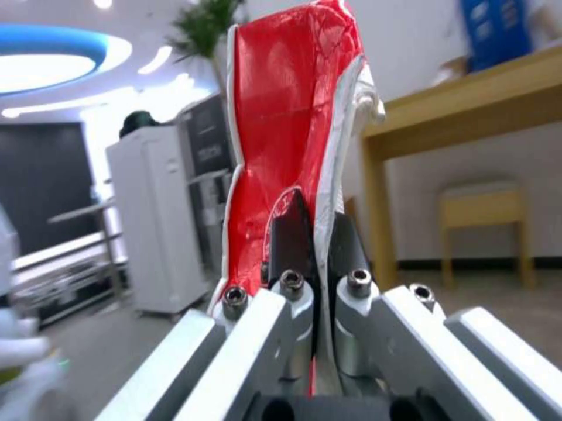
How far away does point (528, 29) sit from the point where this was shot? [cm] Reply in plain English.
Looking through the camera, point (528, 29) is about 107.6 centimetres away.

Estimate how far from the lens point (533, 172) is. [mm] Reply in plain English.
The distance from the camera to point (533, 172) is 1410 millimetres.

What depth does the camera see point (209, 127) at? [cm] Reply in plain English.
In this image, the depth of point (209, 127) is roughly 289.2 centimetres.

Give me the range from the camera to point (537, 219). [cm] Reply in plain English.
From where the picture was taken, point (537, 219) is about 142.4 centimetres away.

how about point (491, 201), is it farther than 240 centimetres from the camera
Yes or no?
No

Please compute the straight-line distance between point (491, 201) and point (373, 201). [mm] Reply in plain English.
distance from point (491, 201) to point (373, 201) is roughly 519 millimetres

